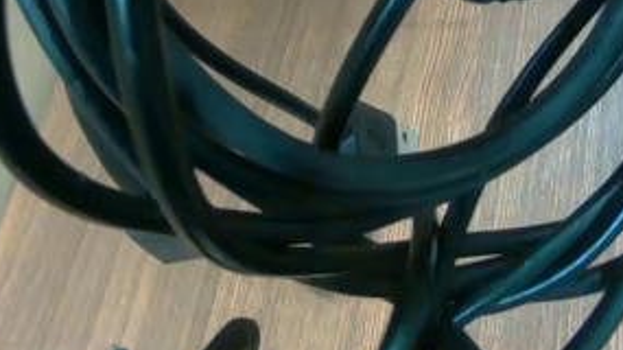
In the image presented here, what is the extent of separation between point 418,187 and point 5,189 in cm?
58.7

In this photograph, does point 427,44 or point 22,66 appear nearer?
point 427,44

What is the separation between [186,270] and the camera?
0.476 m

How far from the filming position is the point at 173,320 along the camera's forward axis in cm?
46.5

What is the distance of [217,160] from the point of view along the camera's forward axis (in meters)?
0.076

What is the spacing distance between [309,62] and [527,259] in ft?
1.322

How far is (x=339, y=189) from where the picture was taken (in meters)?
0.081

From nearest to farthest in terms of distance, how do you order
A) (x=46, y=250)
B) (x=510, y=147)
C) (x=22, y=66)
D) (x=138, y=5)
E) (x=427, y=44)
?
(x=138, y=5) → (x=510, y=147) → (x=427, y=44) → (x=46, y=250) → (x=22, y=66)

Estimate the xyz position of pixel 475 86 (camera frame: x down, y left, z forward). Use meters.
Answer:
(-0.055, -0.101, 0.428)

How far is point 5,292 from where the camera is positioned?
549 mm

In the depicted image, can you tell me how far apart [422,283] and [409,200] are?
0.019 m

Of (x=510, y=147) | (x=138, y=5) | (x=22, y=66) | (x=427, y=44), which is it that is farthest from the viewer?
(x=22, y=66)

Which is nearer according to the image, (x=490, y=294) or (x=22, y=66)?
(x=490, y=294)

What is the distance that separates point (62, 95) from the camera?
0.621m

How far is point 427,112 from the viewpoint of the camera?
43.6 centimetres

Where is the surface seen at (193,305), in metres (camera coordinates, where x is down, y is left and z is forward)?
(0.081, 0.074, 0.462)

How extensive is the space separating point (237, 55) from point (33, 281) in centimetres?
22.3

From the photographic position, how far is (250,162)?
0.077 meters

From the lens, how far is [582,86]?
93mm

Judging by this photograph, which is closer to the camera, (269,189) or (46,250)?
(269,189)

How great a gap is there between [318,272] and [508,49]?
0.365m

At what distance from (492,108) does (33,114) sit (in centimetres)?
40.6

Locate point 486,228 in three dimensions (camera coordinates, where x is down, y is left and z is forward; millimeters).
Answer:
(29, -96, 389)
